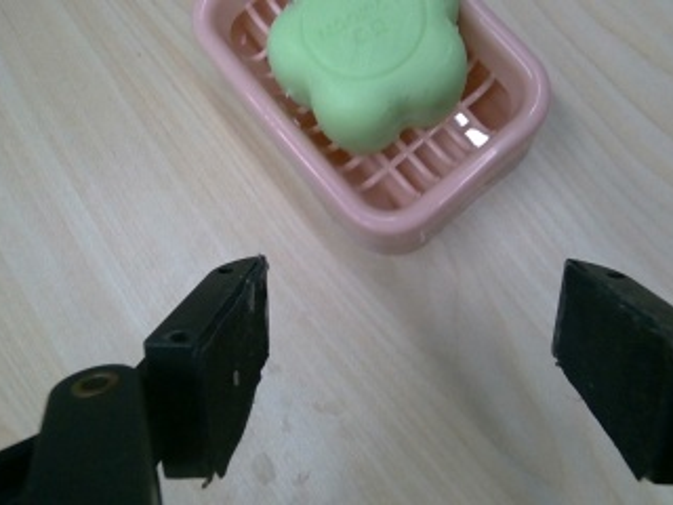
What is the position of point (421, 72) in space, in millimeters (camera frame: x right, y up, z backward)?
(26, 54, -136)

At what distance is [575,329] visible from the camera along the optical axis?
90mm

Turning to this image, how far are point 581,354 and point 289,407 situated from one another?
0.392 feet

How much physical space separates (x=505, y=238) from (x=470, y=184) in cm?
3.7

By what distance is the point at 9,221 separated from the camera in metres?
0.208

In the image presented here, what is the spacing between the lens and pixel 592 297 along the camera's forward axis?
0.084 metres

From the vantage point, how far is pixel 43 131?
213mm

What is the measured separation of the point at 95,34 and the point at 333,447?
21.0cm

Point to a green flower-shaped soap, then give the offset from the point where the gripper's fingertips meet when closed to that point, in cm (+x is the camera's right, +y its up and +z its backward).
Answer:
(375, 64), offset (-0.5, 6.3, -2.6)

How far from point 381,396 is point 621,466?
0.090 meters

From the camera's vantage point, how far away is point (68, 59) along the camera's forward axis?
0.712ft

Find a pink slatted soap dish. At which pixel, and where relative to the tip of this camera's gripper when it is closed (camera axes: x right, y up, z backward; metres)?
[470,177], offset (0.028, 0.031, -0.038)

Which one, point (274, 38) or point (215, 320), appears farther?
point (274, 38)

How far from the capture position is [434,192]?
150 millimetres

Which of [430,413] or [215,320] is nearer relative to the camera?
[215,320]

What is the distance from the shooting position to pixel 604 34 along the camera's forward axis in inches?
7.08

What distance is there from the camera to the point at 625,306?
7.4cm

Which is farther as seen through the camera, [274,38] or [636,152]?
[636,152]

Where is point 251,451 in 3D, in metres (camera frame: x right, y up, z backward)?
(-0.032, -0.077, -0.178)
